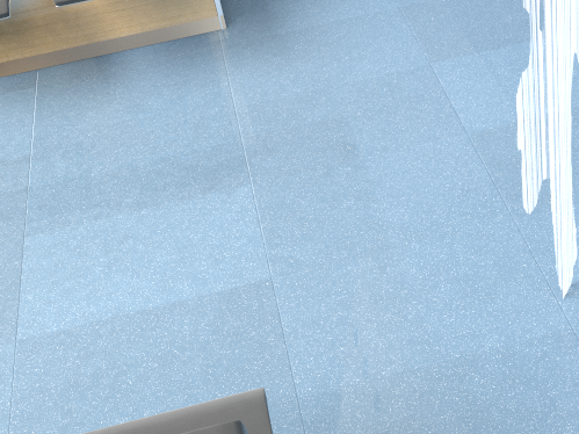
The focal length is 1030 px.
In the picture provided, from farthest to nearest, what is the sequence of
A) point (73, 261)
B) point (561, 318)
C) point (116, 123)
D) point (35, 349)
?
point (116, 123) → point (73, 261) → point (35, 349) → point (561, 318)

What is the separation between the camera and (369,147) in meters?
3.44

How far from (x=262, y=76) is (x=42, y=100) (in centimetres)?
86

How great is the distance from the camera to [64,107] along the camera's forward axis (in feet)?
13.2

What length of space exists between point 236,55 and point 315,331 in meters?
1.64

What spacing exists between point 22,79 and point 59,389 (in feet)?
5.93

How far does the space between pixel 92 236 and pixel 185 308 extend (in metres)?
0.52

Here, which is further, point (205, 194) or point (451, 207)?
point (205, 194)

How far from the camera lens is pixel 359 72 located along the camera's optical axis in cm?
384

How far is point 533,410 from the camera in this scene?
2.44 metres

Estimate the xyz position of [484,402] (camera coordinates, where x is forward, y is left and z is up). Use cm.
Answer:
(249, -48, -46)

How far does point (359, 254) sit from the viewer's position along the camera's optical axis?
3022 millimetres

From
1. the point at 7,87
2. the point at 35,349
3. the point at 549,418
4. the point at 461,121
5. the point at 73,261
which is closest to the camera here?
the point at 549,418

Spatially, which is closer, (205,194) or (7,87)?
(205,194)

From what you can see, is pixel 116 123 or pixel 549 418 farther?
pixel 116 123

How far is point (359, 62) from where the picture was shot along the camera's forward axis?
12.8 ft

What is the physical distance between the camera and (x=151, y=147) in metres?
3.68

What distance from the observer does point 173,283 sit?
121 inches

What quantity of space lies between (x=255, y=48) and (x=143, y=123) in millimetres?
598

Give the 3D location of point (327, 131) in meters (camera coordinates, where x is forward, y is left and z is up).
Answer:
(3.57, -0.13, 0.29)

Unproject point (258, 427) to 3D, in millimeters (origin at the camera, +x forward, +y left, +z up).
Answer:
(2035, 61, -415)

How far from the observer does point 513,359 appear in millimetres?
2584

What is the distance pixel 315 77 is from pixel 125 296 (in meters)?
1.24
